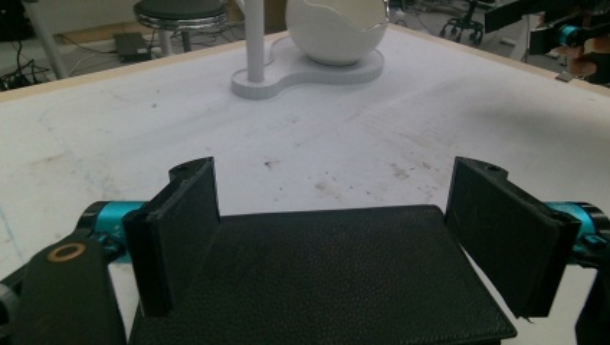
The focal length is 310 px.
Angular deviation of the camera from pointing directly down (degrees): 50 deg
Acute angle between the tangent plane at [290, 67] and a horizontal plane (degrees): 1 deg
